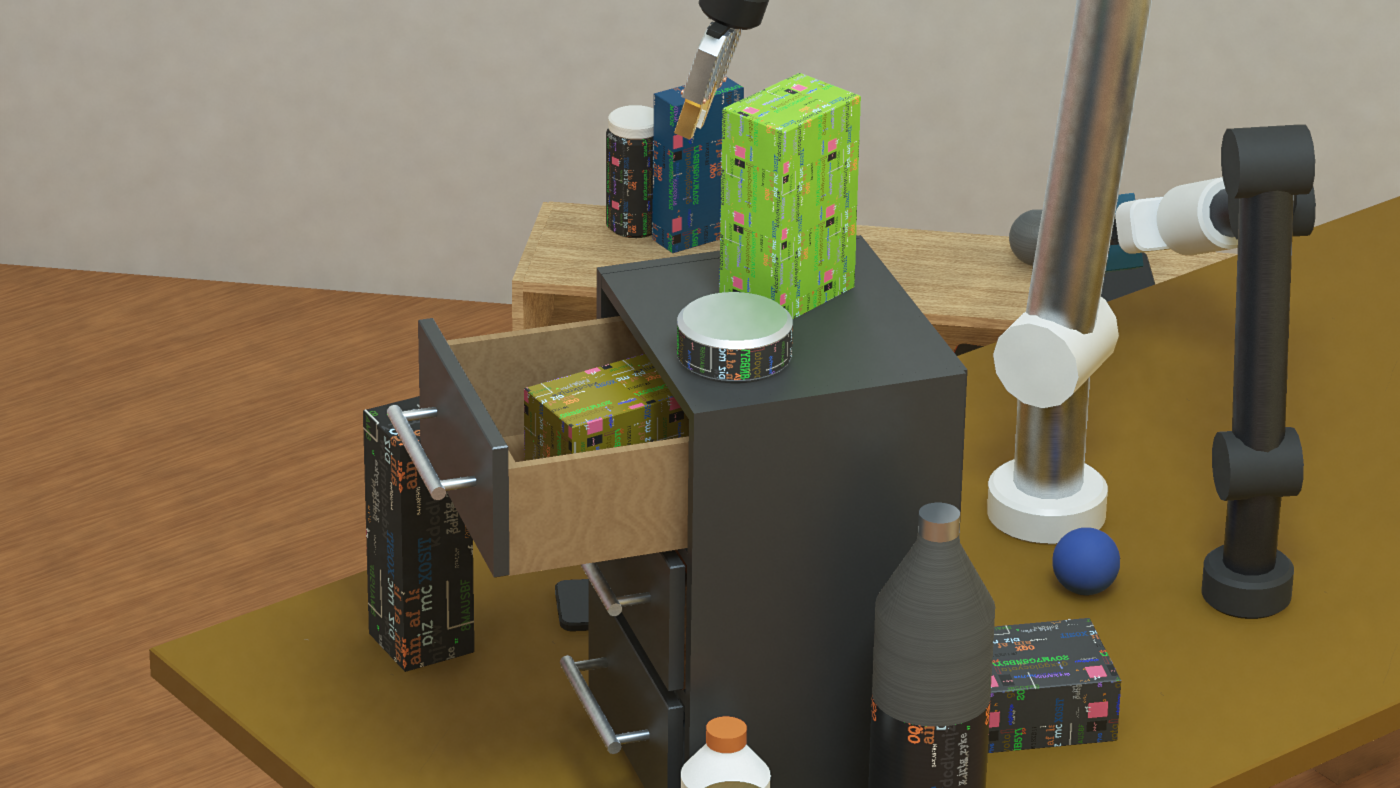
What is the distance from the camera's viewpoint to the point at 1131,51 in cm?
357.4

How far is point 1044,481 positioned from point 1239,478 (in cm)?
21.3

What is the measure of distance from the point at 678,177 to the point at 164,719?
0.970 meters

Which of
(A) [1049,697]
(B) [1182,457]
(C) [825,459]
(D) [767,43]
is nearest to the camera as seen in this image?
(C) [825,459]

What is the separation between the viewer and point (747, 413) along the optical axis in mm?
3210

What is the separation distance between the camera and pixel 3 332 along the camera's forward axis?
603.3cm

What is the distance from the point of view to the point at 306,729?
352.1 cm

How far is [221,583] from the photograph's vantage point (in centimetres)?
546.6

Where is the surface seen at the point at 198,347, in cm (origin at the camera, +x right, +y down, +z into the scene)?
(-67.9, -6.3, 600.2)

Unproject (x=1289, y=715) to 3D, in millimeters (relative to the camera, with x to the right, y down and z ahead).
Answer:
(473, 258, 3558)

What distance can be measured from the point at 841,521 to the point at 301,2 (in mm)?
2814

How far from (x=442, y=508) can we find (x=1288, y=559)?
71.7cm

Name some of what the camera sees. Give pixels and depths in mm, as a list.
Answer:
- bottle (932, 664): 3228 mm

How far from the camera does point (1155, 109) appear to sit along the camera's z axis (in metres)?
5.845

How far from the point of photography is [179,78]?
603.1 cm

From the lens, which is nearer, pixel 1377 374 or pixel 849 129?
pixel 849 129

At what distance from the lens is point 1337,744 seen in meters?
3.551

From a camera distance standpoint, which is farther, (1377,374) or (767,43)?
(767,43)
